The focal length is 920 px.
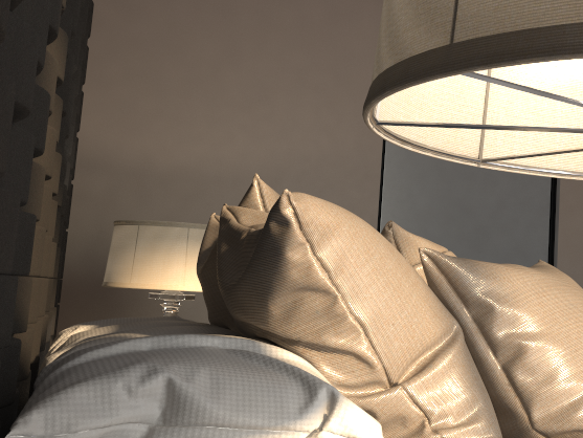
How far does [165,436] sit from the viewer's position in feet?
3.93

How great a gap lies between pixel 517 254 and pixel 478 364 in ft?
10.9

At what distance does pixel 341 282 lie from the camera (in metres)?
1.42

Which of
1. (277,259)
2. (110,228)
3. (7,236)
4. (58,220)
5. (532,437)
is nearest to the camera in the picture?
(7,236)

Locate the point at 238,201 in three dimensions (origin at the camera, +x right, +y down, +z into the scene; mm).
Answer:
(-241, -83, 4454)

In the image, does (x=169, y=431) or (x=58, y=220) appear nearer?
(x=169, y=431)

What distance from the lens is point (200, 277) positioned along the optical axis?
2.20m

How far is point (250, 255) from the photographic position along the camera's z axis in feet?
5.33

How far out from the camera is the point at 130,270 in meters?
3.24

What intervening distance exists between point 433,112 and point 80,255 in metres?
3.72

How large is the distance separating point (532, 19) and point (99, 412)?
875 mm

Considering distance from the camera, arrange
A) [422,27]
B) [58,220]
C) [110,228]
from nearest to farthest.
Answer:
[422,27] → [58,220] → [110,228]

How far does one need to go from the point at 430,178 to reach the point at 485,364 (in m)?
3.20

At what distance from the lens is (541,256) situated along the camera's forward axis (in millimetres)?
4779

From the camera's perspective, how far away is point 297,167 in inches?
178

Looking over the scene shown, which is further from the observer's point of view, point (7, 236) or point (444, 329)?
point (444, 329)

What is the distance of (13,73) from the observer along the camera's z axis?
1.14 metres

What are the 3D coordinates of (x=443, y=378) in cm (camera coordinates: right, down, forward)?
(24, 25, 146)

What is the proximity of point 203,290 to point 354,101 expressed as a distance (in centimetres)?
253

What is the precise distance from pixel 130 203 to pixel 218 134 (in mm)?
500

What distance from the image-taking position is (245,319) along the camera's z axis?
60.4 inches

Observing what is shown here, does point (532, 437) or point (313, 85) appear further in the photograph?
point (313, 85)

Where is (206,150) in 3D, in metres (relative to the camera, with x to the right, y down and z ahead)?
(-0.38, -0.32, 4.44)
